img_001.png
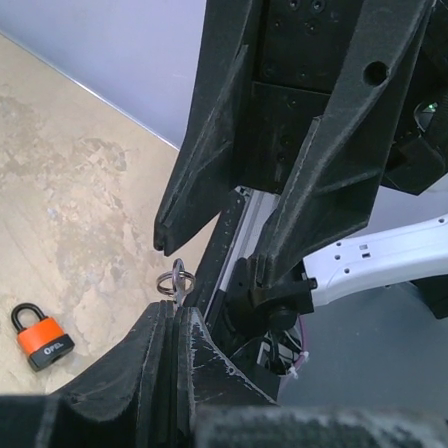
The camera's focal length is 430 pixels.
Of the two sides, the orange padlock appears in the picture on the left.
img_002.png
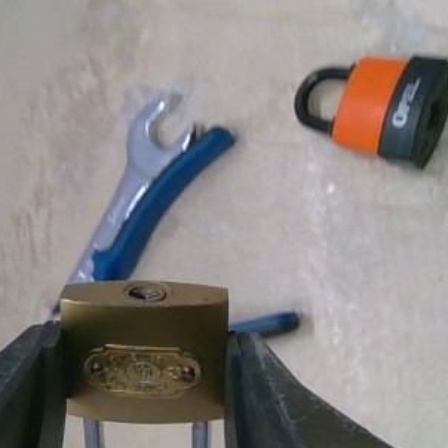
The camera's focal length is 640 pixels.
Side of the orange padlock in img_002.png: right.
